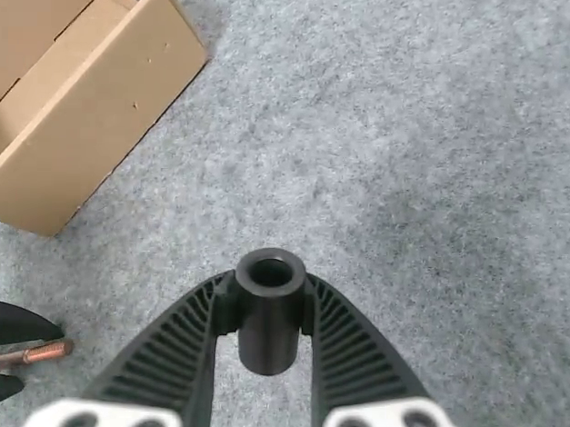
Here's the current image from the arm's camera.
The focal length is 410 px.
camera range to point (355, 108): 0.262 m
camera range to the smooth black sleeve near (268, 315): 0.113 m
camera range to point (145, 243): 0.280 m
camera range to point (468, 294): 0.201 m
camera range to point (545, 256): 0.195 m
